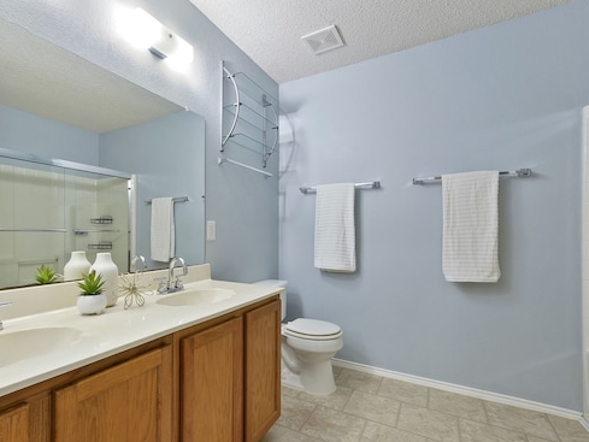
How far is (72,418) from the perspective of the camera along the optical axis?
60 centimetres

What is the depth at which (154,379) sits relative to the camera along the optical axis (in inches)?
31.6

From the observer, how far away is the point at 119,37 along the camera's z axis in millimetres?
1303

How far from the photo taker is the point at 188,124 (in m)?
1.68

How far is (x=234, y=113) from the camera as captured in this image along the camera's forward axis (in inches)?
80.9

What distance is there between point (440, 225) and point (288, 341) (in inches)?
51.6

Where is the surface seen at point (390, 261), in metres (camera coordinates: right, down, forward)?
(0.70, 0.31, 2.25)

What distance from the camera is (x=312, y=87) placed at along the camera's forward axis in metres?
2.55

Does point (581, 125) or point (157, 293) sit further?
point (581, 125)

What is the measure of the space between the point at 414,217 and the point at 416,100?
2.76 ft

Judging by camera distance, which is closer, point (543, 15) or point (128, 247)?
point (128, 247)

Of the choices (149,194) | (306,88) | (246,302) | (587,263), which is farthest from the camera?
(306,88)

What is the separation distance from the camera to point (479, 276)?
6.42 feet

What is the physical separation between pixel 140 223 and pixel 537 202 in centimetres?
231

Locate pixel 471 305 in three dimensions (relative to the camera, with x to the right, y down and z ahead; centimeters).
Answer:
(115, 57, 205)

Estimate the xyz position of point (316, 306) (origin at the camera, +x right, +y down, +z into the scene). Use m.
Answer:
(0.16, 0.72, 2.46)

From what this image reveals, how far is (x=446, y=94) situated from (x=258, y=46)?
1.36m

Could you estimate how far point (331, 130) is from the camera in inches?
97.4

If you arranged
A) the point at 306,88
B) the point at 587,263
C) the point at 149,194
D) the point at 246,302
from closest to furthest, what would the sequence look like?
the point at 246,302 < the point at 149,194 < the point at 587,263 < the point at 306,88

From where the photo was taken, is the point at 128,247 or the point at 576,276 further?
the point at 576,276

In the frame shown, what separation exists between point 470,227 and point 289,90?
5.84 feet

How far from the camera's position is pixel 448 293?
6.89ft

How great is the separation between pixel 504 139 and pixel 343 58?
1.24 meters
